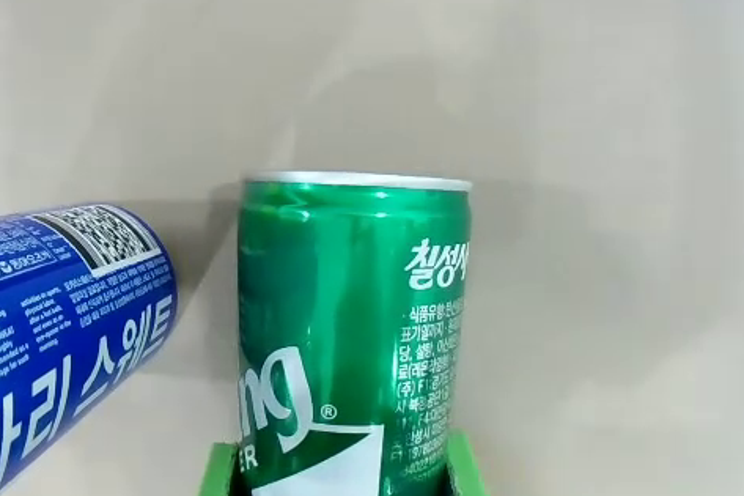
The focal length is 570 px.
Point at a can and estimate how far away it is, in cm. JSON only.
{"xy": [351, 259], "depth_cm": 10.3}
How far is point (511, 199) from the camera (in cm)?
14.8
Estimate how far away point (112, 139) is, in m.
0.15
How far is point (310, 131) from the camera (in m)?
0.15
